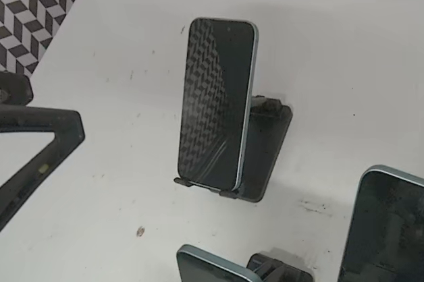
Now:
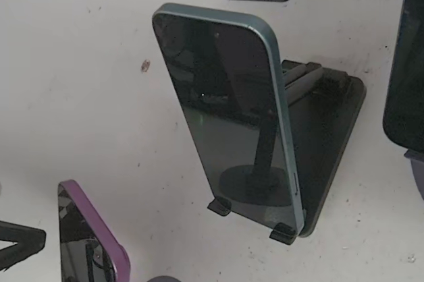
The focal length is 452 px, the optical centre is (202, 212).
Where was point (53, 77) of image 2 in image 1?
[56, 223]
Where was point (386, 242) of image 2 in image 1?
out of view
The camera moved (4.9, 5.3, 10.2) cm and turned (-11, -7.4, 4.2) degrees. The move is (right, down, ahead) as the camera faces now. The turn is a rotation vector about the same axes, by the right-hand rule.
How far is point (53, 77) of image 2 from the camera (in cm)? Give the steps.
In image 1: (56, 223)
Lens distortion: small, but non-square pixels can throw off triangulation
Estimated depth ≈ 50.2 cm
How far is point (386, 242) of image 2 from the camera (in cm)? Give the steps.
In image 1: out of view, so can't triangulate
Estimated depth ≈ 29.8 cm
